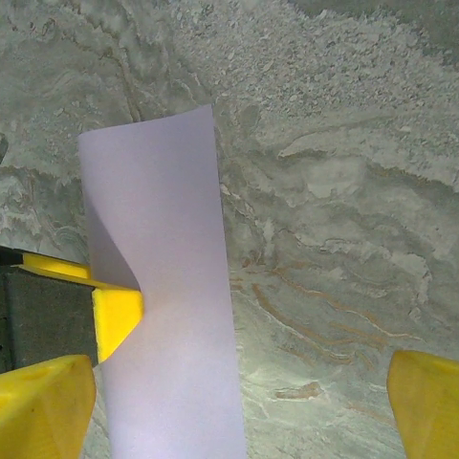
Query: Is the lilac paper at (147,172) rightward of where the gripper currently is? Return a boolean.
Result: false
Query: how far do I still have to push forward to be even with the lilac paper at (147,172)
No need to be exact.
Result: roughly 14 cm
